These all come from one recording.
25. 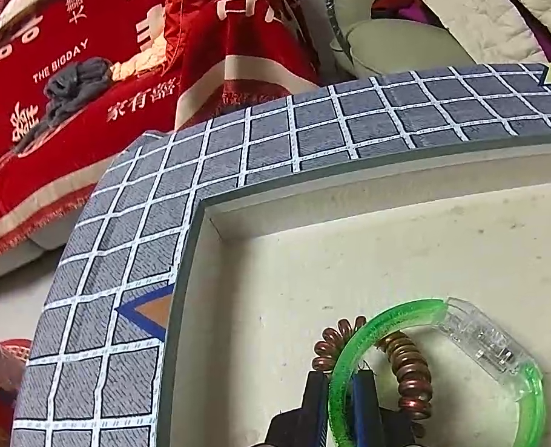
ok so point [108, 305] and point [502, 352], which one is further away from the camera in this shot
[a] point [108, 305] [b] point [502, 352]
a
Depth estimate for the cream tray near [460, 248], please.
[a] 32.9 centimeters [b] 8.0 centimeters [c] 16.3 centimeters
c
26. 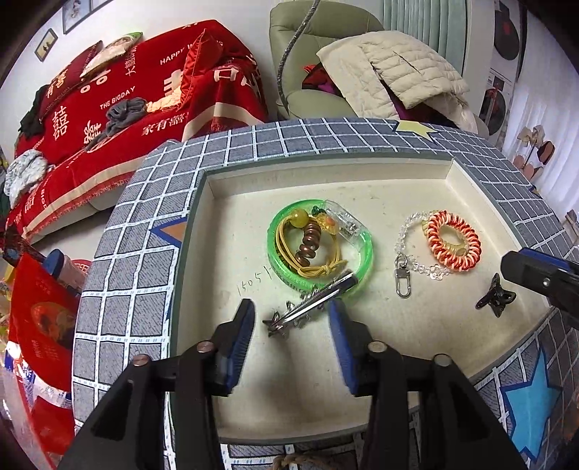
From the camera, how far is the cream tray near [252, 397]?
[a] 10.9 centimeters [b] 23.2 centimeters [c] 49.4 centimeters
a
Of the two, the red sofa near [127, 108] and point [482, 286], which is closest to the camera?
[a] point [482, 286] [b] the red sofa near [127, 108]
a
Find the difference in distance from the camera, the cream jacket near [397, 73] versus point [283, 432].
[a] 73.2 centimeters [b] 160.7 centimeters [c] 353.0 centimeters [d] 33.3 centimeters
d
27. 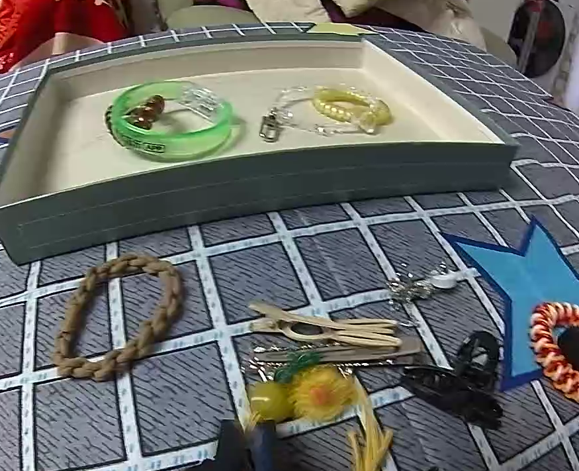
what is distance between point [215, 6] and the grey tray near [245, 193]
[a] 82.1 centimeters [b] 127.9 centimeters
a
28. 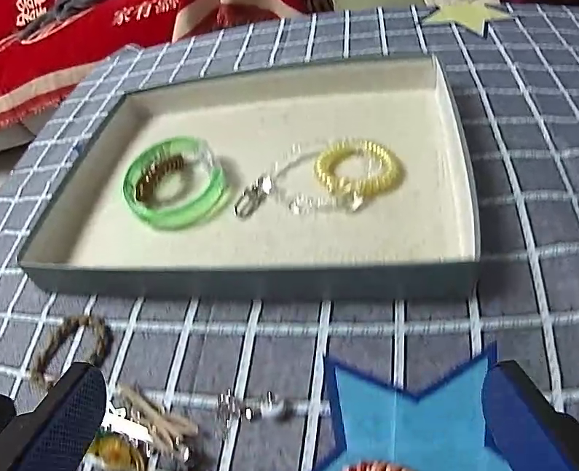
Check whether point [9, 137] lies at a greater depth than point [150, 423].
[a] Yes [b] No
a
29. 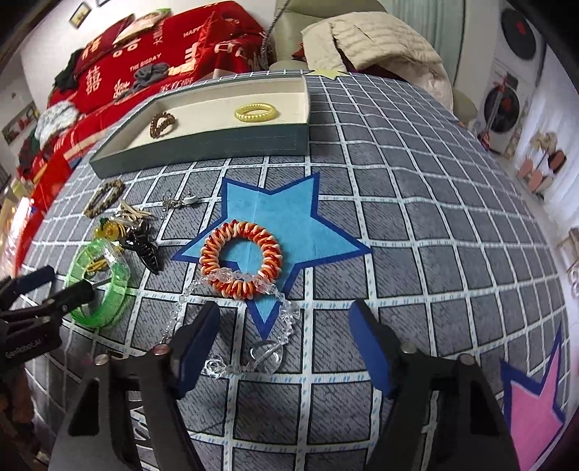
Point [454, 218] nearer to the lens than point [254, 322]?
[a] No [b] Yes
a
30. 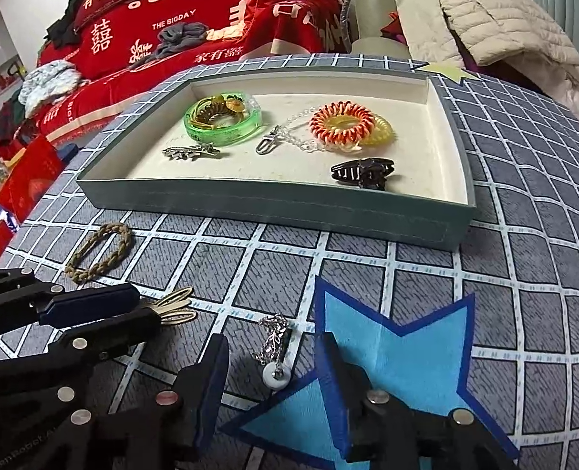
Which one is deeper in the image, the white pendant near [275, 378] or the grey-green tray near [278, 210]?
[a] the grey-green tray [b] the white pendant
a
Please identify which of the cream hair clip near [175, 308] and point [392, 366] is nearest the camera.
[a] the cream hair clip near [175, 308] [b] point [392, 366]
b
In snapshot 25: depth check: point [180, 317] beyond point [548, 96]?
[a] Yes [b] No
b
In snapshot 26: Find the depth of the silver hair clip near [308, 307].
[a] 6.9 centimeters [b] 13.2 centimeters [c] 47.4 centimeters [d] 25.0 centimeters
b
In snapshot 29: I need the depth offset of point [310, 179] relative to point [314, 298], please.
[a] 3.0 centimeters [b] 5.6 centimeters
b
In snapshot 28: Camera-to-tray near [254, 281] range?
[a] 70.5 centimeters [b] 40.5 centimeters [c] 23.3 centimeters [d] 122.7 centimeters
c
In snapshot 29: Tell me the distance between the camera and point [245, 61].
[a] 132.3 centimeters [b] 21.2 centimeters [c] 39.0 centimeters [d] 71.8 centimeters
d
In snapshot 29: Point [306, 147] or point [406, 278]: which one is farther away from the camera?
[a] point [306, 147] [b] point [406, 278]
a
